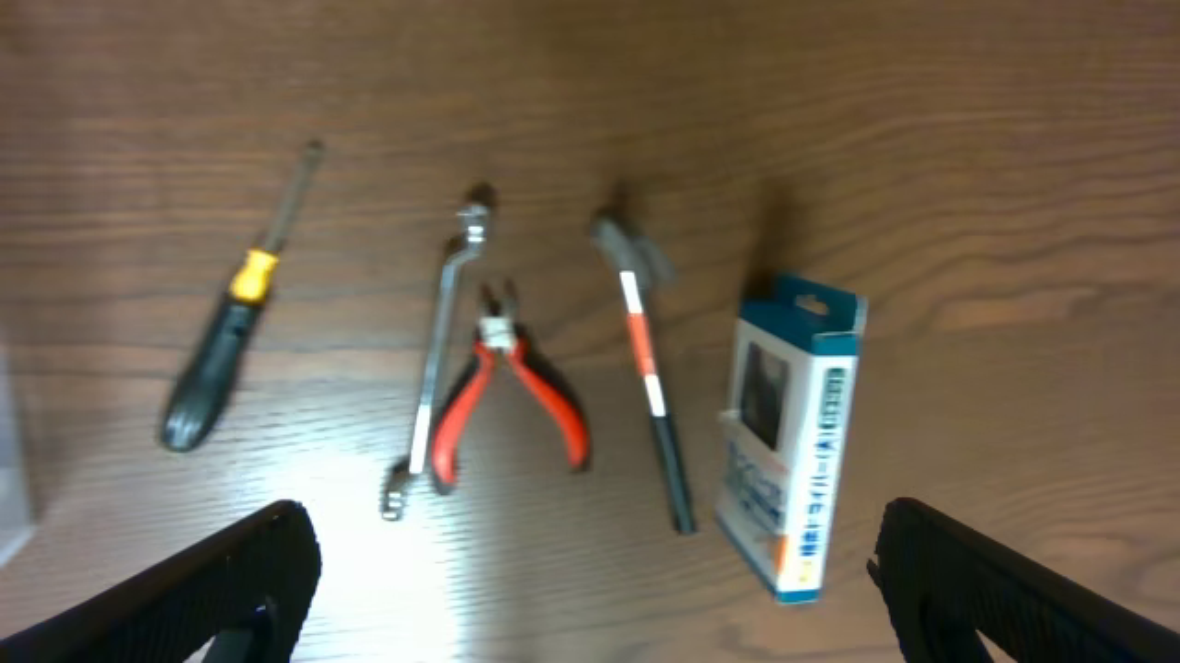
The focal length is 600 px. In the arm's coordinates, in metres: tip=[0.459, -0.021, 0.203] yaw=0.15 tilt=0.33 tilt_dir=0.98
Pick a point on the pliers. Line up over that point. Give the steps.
Pliers: pixel (502, 337)
Going straight down, the gripper lands at: (492, 324)
Offset right in the picture ≈ 0.004 m
Offset up in the picture ≈ -0.006 m
Picture right, in the arm's axes = (cos(yaw), sin(yaw)) = (cos(0.15), sin(0.15)) = (0.989, 0.149)
Picture up, in the arm's axes = (-sin(yaw), cos(yaw)) = (-0.149, 0.989)
Move = offset right × picture right + offset up × picture up = 0.004 × (0.989, 0.149) + (-0.006) × (-0.149, 0.989) = (0.005, -0.005) m
Target = tip + move = (0.459, -0.021) + (0.005, -0.005) = (0.464, -0.026) m
Distance to move = √(0.005² + (-0.005)²) = 0.007 m
Already lined up (within 0.02 m)? 0.007 < 0.02, so yes
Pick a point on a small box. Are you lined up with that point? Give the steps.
Small box: pixel (797, 343)
Going straight down, the gripper lands at: (492, 324)
Offset right in the picture ≈ 0.128 m
Offset up in the picture ≈ -0.003 m
Picture right, in the arm's axes = (cos(yaw), sin(yaw)) = (cos(0.15), sin(0.15)) = (0.989, 0.149)
Picture up, in the arm's axes = (-sin(yaw), cos(yaw)) = (-0.149, 0.989)
Move = offset right × picture right + offset up × picture up = 0.128 × (0.989, 0.149) + (-0.003) × (-0.149, 0.989) = (0.127, 0.016) m
Target = tip + move = (0.459, -0.021) + (0.127, 0.016) = (0.586, -0.005) m
Distance to move = √(0.127² + 0.016²) = 0.128 m
Lined up (within 0.02 m)? 0.128 ≥ 0.02, so no
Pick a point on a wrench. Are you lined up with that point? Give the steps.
Wrench: pixel (476, 212)
Going straight down, the gripper lands at: (492, 324)
Offset right in the picture ≈ -0.006 m
Offset up in the picture ≈ 0.054 m
Picture right, in the arm's axes = (cos(yaw), sin(yaw)) = (cos(0.15), sin(0.15)) = (0.989, 0.149)
Picture up, in the arm's axes = (-sin(yaw), cos(yaw)) = (-0.149, 0.989)
Move = offset right × picture right + offset up × picture up = -0.006 × (0.989, 0.149) + 0.054 × (-0.149, 0.989) = (-0.014, 0.053) m
Target = tip + move = (0.459, -0.021) + (-0.014, 0.053) = (0.445, 0.032) m
Distance to move = √((-0.014)² + 0.053²) = 0.055 m
Lined up (within 0.02 m)? 0.055 ≥ 0.02, so no
